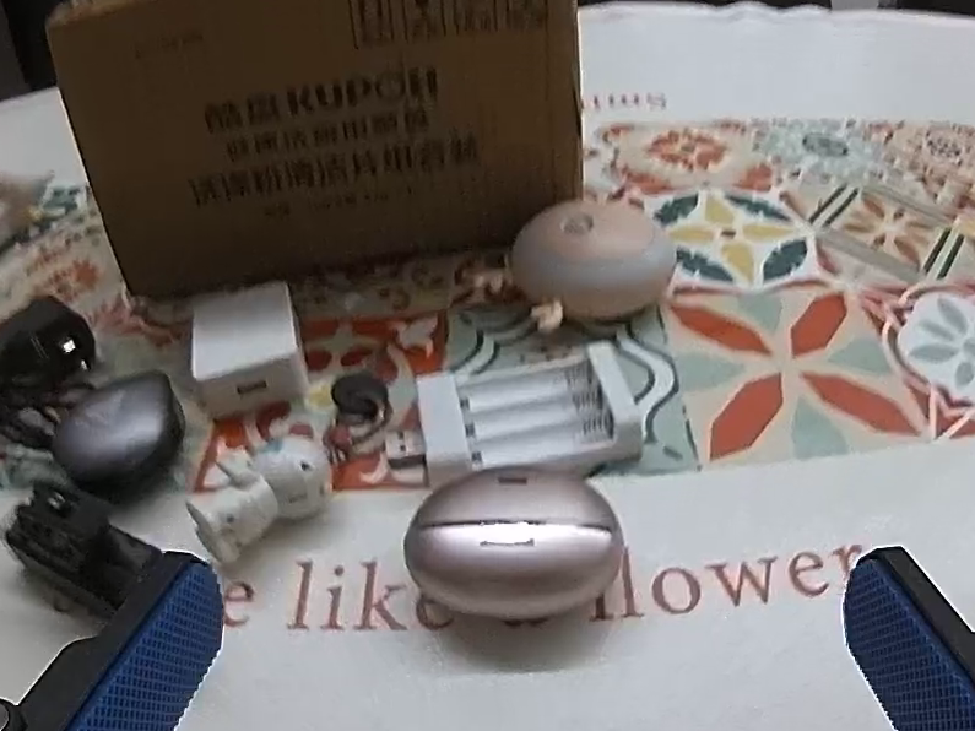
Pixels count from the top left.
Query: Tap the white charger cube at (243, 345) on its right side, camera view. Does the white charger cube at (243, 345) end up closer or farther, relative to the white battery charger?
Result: farther
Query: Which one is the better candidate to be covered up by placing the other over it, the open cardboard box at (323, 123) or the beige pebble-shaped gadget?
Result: the beige pebble-shaped gadget
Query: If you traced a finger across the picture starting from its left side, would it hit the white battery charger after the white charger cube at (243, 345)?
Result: yes
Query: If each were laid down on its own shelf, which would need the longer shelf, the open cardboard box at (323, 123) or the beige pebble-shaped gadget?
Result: the open cardboard box
